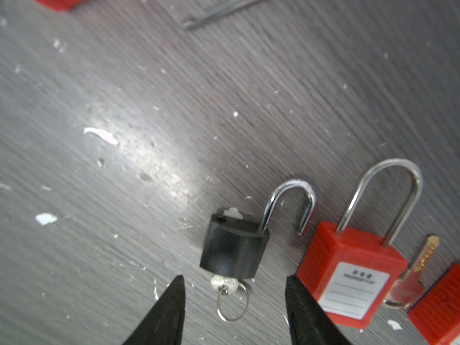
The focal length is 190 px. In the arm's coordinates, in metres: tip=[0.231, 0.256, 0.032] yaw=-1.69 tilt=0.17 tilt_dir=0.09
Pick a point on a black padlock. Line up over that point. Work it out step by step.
Black padlock: pixel (235, 242)
Spot straight below the gripper: (236, 270)
Gap right in the picture ~ 0.000 m
Gap up in the picture ~ 0.017 m
Picture right, in the arm's axes = (cos(yaw), sin(yaw)) = (cos(-1.69), sin(-1.69)) = (-0.119, -0.993)
Picture up, in the arm's axes = (-sin(yaw), cos(yaw)) = (0.993, -0.119)
Move = gap right * picture right + gap up * picture up = 0.000 * (-0.119, -0.993) + 0.017 * (0.993, -0.119) = (0.017, -0.002) m
Goal = tip + move = (0.231, 0.256) + (0.017, -0.002) = (0.248, 0.254) m
Distance to move = sqrt(0.017**2 + (-0.002)**2) = 0.017 m
Lined up before moving (within 0.02 m)? 0.017 < 0.02, so yes
